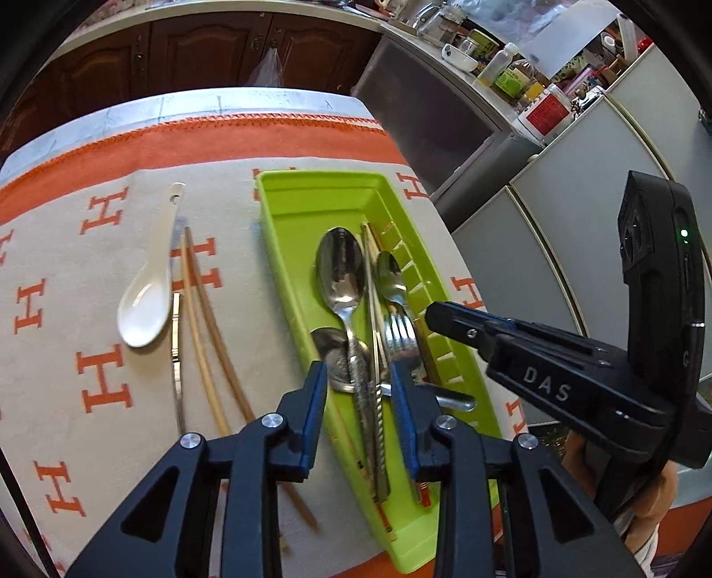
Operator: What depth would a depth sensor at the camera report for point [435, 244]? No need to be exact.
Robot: 290 millimetres
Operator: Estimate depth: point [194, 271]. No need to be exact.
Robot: 175 millimetres
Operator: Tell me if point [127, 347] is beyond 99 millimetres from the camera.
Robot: Yes
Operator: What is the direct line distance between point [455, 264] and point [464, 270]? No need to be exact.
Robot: 13 millimetres
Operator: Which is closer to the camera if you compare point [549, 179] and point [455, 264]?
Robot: Point [455, 264]
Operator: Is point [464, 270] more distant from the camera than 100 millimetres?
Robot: Yes
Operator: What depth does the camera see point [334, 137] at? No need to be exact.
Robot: 303 millimetres
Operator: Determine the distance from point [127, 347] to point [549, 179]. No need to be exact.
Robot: 663 millimetres
